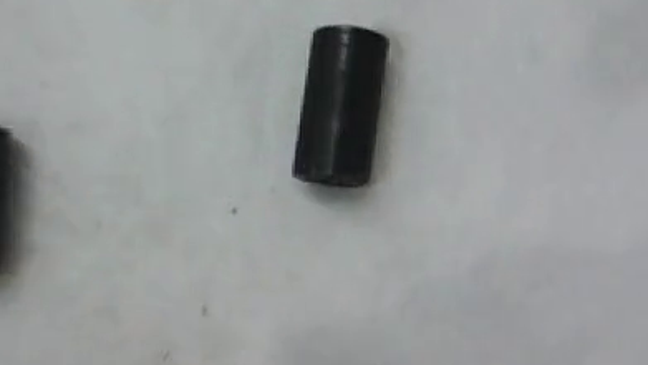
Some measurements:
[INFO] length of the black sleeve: 3.7 cm
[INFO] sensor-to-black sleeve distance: 18.6 cm
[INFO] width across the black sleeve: 1.8 cm
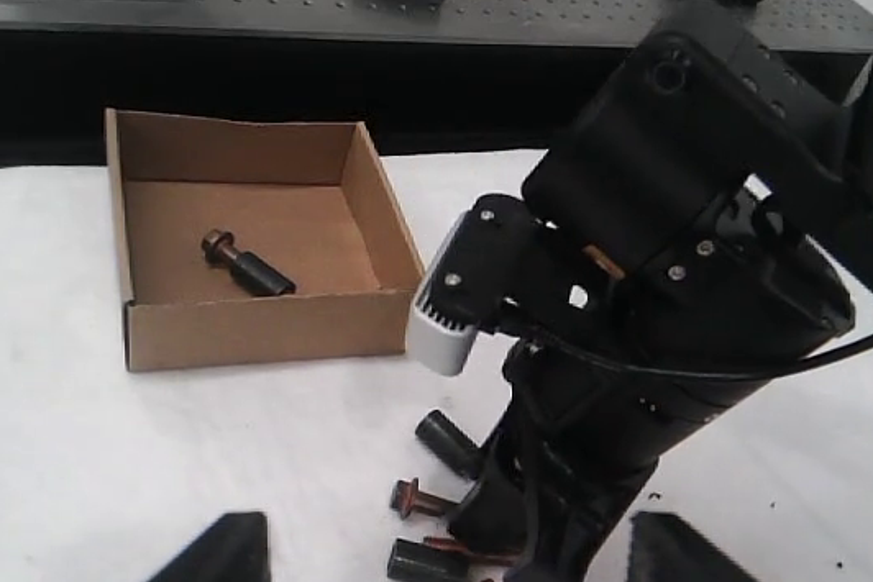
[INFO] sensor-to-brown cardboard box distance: 41.2 cm
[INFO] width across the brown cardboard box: 15.3 cm
